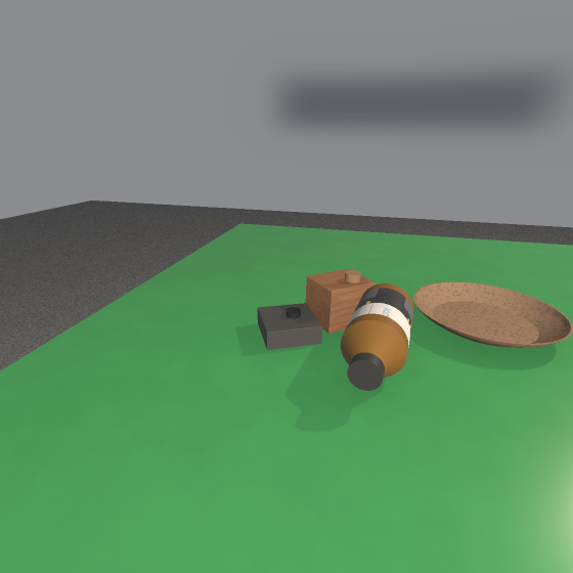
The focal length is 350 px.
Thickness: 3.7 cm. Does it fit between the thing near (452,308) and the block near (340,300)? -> Yes.
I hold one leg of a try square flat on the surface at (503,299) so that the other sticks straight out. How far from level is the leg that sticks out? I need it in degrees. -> About 56 degrees.
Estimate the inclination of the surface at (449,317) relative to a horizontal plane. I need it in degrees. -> About 0 degrees.
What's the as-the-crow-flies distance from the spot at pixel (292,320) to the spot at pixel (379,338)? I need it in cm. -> About 12.0 cm.
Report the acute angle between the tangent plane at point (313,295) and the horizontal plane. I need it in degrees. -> About 90 degrees.
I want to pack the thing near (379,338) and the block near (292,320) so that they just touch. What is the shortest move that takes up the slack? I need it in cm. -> About 3.0 cm.
